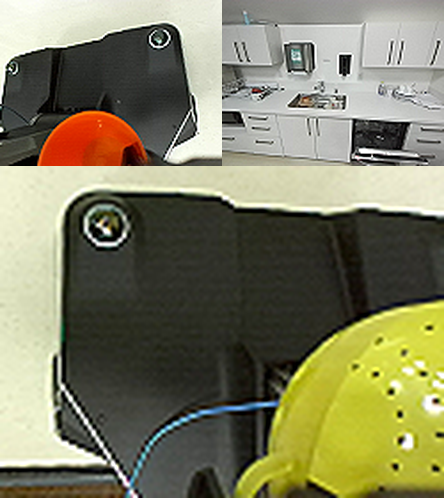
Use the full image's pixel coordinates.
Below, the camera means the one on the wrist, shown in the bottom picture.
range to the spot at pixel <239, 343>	0.448 metres
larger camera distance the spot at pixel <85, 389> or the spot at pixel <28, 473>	the spot at pixel <28, 473>
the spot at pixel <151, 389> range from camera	0.415 metres
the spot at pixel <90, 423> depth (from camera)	0.392 metres
